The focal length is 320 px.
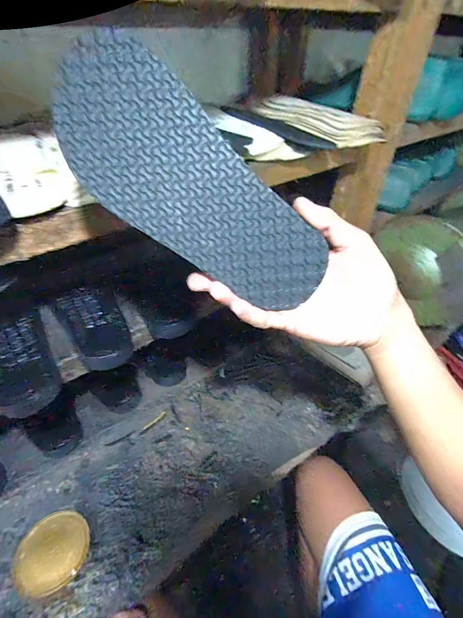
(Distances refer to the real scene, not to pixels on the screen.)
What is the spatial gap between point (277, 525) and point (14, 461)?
1.465ft

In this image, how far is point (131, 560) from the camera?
46.0 cm

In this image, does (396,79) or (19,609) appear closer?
(19,609)

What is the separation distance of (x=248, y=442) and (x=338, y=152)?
519mm

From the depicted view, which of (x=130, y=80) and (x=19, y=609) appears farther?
(x=19, y=609)

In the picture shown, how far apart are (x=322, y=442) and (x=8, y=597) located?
51.3 cm

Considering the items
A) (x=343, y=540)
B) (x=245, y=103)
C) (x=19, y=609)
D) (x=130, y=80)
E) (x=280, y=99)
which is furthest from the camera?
(x=245, y=103)

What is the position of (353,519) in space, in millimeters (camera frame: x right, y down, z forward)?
(223, 383, 588)

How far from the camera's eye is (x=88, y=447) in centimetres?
57.0

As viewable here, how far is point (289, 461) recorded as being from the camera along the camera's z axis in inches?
22.27

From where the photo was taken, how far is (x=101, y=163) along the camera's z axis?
0.233 meters

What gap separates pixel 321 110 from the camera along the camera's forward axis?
0.544 metres

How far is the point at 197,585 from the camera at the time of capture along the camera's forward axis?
0.466 meters

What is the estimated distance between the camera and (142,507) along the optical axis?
0.508m

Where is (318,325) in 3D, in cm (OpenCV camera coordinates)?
(7.4, 1.4, 27.4)

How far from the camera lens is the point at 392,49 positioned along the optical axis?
0.499m

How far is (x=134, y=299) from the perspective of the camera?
0.663 metres

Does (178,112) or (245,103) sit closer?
(178,112)

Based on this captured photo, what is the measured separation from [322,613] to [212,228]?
1.901 feet

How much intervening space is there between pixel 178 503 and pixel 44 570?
0.192 m

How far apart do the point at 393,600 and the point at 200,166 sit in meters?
0.646

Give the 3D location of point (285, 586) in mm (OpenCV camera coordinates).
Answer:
(81, 418, 487)

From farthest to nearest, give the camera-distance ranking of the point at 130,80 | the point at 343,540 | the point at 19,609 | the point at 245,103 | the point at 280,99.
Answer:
the point at 245,103, the point at 280,99, the point at 343,540, the point at 19,609, the point at 130,80
